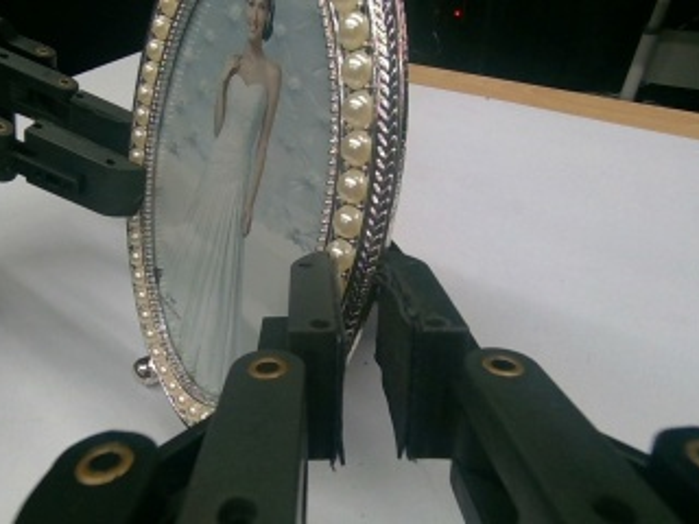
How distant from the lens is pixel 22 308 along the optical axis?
0.230 m

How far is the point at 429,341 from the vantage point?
0.076m

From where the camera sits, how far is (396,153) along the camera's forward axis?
0.325 feet

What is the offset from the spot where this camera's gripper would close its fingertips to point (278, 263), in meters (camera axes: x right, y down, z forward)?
(-0.021, -0.006, 0.027)

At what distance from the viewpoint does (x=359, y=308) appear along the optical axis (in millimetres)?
103

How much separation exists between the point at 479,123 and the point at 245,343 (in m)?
0.293

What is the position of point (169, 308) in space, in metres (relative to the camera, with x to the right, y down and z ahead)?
(-0.070, 0.018, 0.179)

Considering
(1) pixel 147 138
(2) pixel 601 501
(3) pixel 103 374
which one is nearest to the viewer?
(2) pixel 601 501

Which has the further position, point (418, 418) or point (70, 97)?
point (70, 97)

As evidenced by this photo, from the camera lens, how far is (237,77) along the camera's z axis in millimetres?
152

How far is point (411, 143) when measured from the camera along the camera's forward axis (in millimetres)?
352

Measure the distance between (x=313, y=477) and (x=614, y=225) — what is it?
216 millimetres

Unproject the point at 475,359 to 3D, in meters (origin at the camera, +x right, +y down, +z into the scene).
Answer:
(0.019, 0.014, 0.072)

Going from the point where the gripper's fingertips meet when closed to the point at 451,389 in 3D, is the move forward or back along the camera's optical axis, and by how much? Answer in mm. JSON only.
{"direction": "back", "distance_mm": 35}

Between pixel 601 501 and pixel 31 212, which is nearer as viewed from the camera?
pixel 601 501

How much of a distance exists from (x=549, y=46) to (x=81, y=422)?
5.694 ft

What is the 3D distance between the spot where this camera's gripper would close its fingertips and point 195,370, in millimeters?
86

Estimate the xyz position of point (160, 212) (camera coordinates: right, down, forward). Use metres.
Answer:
(-0.074, -0.019, 0.180)

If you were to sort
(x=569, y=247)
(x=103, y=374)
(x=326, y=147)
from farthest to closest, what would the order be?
(x=569, y=247) > (x=103, y=374) > (x=326, y=147)

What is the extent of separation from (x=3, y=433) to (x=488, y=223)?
0.255m

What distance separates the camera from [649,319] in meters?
0.224

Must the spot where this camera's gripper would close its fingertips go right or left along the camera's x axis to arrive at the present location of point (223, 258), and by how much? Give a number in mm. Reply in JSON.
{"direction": "left", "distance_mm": 44}

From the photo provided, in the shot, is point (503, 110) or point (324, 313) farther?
point (503, 110)

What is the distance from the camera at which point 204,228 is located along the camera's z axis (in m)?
0.167

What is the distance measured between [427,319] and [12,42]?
0.678 ft

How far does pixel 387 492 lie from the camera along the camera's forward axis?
16.4cm

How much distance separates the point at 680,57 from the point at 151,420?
5.781 feet
